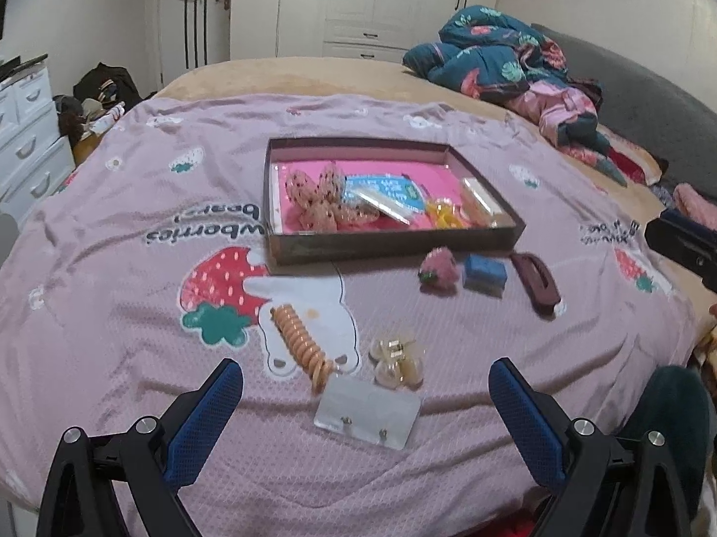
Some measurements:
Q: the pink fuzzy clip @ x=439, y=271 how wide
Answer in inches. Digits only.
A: 1.4
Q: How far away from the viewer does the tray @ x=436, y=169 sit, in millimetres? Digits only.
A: 474
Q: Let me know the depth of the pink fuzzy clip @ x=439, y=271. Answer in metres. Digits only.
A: 0.271
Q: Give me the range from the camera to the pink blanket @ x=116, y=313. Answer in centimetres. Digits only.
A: 20.8
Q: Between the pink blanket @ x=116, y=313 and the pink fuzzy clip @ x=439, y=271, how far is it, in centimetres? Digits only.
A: 30.3
